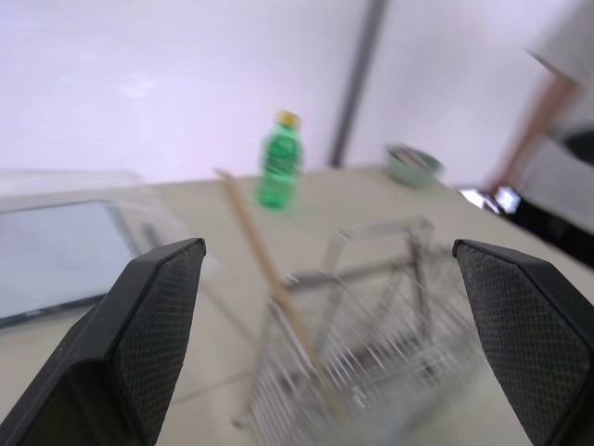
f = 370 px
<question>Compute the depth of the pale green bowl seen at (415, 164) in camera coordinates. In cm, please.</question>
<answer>83.2 centimetres.</answer>
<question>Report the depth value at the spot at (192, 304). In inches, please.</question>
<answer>Approximately 3.7 inches.</answer>
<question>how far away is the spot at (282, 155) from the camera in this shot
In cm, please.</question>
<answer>Estimated at 57.1 centimetres.</answer>
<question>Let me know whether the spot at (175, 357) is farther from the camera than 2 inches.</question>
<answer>Yep</answer>
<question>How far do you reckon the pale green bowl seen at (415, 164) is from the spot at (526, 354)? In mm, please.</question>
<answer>They're about 807 millimetres apart.</answer>
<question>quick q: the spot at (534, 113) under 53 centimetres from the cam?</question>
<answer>Nope</answer>
